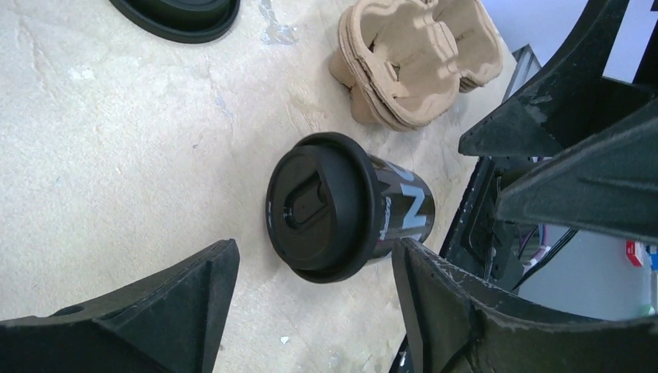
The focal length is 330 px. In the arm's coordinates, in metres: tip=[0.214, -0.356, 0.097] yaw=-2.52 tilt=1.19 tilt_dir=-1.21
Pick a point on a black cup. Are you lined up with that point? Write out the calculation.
Black cup: pixel (348, 202)
Where the gripper would land if lowered vertically: (248, 258)
Gap right in the image ≈ 0.019 m
Gap up in the image ≈ 0.023 m
Image right, in the arm's axes = (cos(yaw), sin(yaw)) = (cos(-2.52), sin(-2.52)) = (-0.813, -0.582)
Image up, in the arm's axes = (-sin(yaw), cos(yaw)) = (0.582, -0.813)
Move = gap right × image right + gap up × image up = 0.019 × (-0.813, -0.582) + 0.023 × (0.582, -0.813) = (-0.002, -0.030) m
Goal = tip + move = (0.214, -0.356) + (-0.002, -0.030) = (0.212, -0.386) m
Distance to move = √((-0.002)² + (-0.030)²) = 0.030 m
Lined up (within 0.02 m)? 0.030 ≥ 0.02, so no
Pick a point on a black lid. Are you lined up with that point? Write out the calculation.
Black lid: pixel (185, 21)
Where the gripper would land if lowered vertically: (248, 258)
Gap right in the image ≈ -0.060 m
Gap up in the image ≈ 0.144 m
Image right, in the arm's axes = (cos(yaw), sin(yaw)) = (cos(-2.52), sin(-2.52)) = (-0.813, -0.582)
Image up, in the arm's axes = (-sin(yaw), cos(yaw)) = (0.582, -0.813)
Move = gap right × image right + gap up × image up = -0.060 × (-0.813, -0.582) + 0.144 × (0.582, -0.813) = (0.133, -0.082) m
Goal = tip + move = (0.214, -0.356) + (0.133, -0.082) = (0.347, -0.438) m
Distance to move = √(0.133² + (-0.082)²) = 0.156 m
Lined up (within 0.02 m)? 0.156 ≥ 0.02, so no
